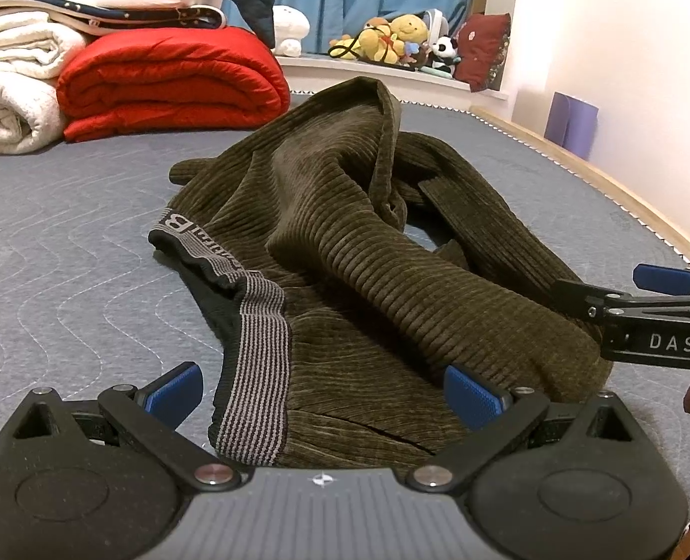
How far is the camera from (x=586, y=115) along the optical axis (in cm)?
109.7

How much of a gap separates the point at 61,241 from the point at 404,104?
4.209 ft

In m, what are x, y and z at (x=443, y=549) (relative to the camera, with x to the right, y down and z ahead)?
(0.015, 0.040, 0.043)

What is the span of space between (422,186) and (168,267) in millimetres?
322

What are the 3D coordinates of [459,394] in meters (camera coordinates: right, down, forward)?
(0.039, 0.039, 0.119)

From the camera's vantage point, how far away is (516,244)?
1.135 ft

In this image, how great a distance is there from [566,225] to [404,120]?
0.651 m

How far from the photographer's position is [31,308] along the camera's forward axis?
0.271 metres

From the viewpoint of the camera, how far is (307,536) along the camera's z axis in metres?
0.046

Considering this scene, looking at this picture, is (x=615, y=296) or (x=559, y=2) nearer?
(x=615, y=296)

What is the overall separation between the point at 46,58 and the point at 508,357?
3.604ft

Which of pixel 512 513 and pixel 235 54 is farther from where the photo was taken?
pixel 235 54

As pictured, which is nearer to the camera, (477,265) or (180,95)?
(477,265)

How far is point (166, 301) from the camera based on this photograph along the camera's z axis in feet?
1.037

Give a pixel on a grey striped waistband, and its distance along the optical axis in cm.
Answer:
(256,371), 23.2 cm

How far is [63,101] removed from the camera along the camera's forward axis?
63.0cm

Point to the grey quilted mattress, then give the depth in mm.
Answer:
(37, 253), 341 mm

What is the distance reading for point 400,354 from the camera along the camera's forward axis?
0.271m

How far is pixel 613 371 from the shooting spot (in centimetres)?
30.5

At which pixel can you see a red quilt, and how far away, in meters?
(171, 77), 0.675 meters
